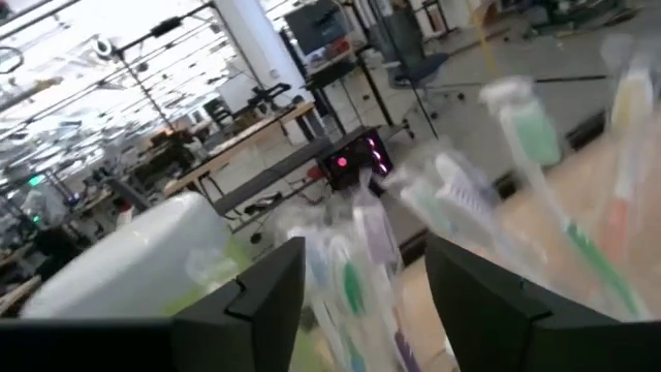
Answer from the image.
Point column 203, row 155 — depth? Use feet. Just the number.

8.5

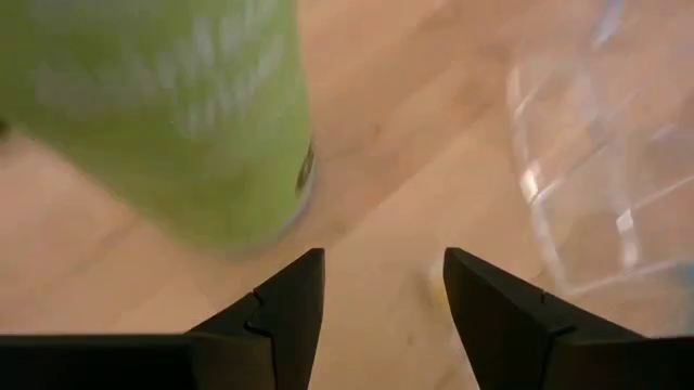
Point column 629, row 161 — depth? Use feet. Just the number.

0.7

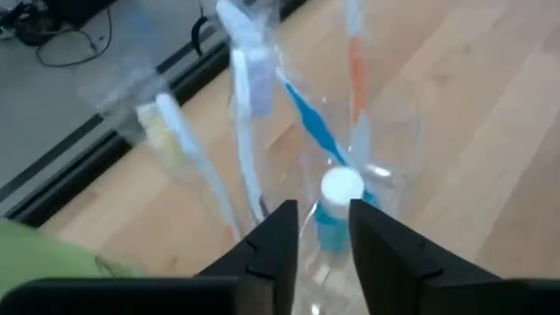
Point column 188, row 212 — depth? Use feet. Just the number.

0.9

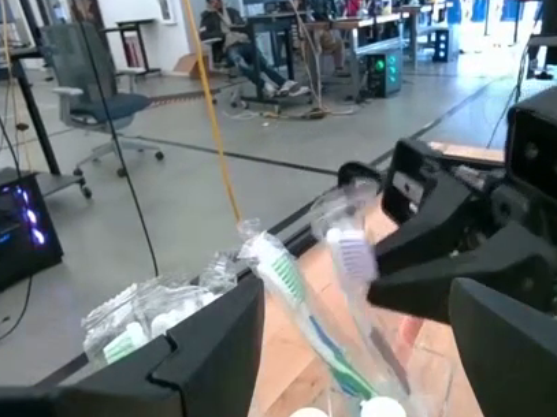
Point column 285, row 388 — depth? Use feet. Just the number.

1.2

